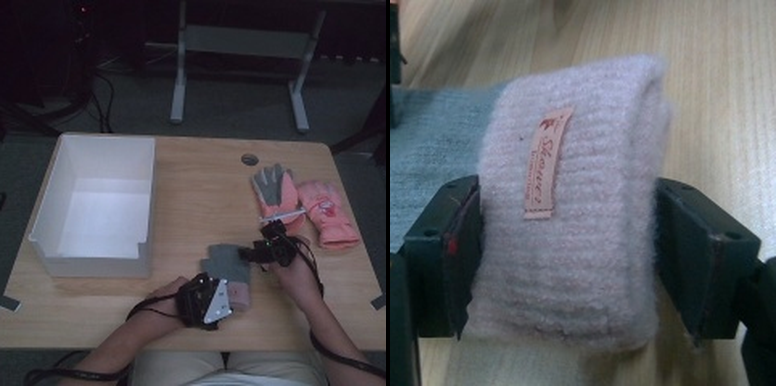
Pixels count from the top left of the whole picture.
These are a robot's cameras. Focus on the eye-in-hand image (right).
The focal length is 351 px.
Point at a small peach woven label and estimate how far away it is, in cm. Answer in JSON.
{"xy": [547, 166], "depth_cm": 9.3}
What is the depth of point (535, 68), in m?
0.166
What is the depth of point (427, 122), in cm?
16.7
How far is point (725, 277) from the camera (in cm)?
6.9
